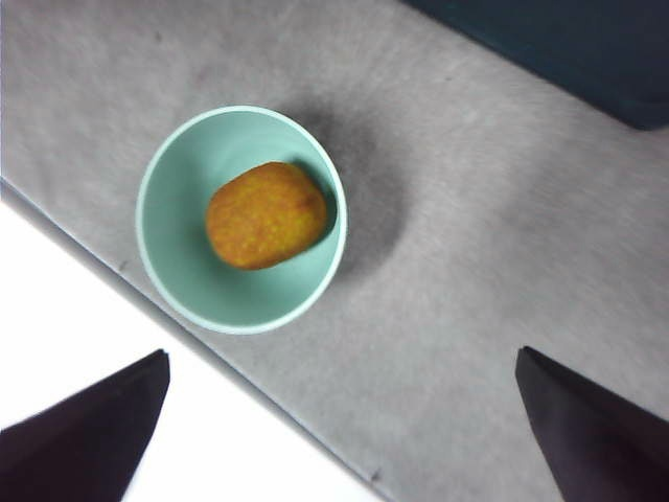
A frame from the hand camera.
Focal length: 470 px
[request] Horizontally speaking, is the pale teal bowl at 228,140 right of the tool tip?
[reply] No
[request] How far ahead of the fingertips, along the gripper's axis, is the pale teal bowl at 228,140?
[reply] 0.172 meters
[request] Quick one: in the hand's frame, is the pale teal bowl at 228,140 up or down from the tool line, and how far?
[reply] Up 0.032 meters
